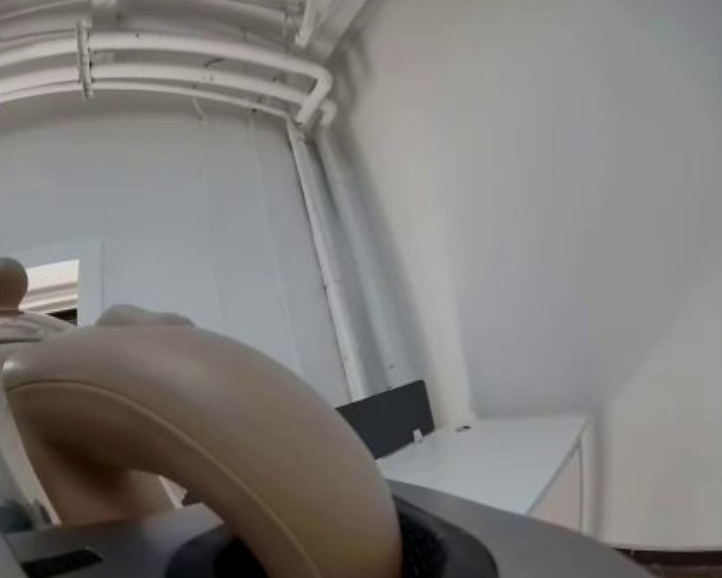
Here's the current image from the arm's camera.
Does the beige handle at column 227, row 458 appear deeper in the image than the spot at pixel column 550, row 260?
No.
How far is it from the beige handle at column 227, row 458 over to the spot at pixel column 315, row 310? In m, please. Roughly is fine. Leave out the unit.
1.20
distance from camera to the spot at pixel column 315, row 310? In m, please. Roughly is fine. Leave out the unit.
1.23
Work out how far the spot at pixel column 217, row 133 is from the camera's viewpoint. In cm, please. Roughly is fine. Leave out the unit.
130
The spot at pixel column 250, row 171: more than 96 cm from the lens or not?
Yes.
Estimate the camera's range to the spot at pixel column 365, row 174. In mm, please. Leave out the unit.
1740
